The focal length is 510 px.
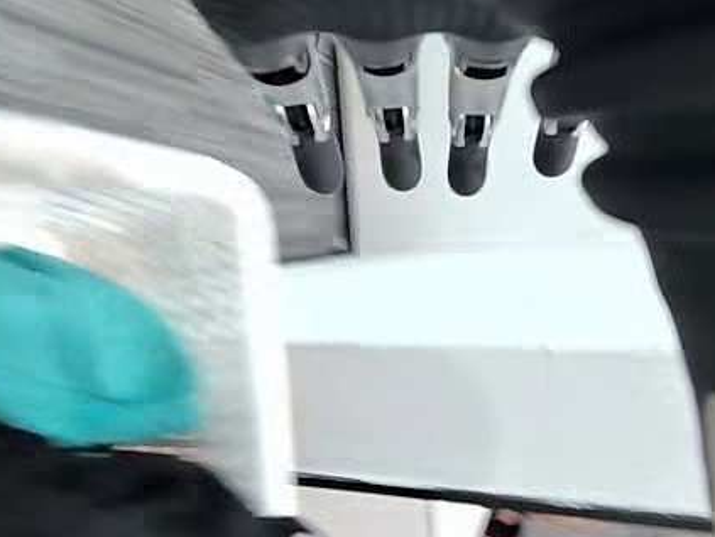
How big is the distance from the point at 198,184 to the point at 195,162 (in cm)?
1.1

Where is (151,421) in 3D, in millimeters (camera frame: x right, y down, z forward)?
(-103, 77, 285)

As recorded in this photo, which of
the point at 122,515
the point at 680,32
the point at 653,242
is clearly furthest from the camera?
the point at 122,515

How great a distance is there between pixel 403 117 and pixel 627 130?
0.284 feet

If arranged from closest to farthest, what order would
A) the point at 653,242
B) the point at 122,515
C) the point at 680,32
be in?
the point at 680,32 < the point at 653,242 < the point at 122,515

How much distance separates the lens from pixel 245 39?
0.092 meters

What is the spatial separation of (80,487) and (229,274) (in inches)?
4.31

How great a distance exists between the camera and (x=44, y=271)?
0.265 metres

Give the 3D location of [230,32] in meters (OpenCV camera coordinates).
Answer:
(-0.022, -0.041, 0.091)

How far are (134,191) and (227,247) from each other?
0.166ft

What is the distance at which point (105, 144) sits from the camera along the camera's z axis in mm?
235

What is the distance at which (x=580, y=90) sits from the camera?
6.0cm

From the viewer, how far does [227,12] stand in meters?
0.086

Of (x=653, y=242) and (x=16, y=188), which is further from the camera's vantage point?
(x=16, y=188)

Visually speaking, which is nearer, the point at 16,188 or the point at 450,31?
the point at 450,31

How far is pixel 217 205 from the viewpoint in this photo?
278 mm

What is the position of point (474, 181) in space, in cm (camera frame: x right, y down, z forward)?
(3.8, -2.9, 16.2)

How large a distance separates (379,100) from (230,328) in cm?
19.1

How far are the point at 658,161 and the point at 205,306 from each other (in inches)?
10.40

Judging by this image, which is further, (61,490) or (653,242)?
(61,490)

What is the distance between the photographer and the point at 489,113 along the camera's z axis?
133mm

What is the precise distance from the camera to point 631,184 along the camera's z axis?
0.206 feet

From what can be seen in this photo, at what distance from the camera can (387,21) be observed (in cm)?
8.1
